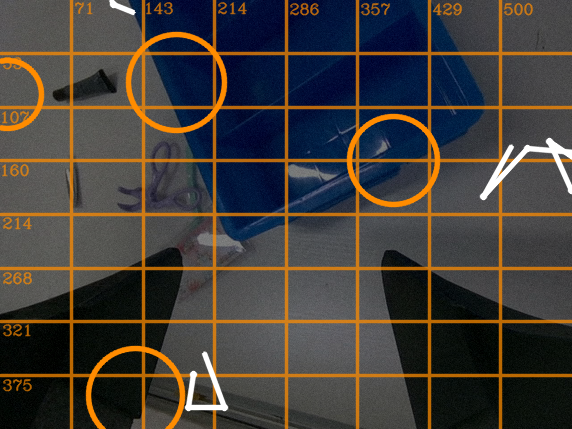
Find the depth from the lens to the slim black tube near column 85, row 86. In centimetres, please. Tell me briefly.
The depth is 42.6 cm.
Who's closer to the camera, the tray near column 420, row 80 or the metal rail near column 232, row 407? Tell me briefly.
It's the tray.
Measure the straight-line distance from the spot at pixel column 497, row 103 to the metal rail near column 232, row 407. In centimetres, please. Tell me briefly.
Around 39.8 cm.
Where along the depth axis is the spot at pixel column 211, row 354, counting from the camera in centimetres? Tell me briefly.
Around 39.6 cm.
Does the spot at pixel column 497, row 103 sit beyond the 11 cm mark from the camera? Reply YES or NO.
YES
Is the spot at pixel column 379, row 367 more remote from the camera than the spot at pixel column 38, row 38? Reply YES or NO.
NO
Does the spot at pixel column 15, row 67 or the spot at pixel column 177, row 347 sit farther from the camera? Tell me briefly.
Looks like the spot at pixel column 15, row 67.
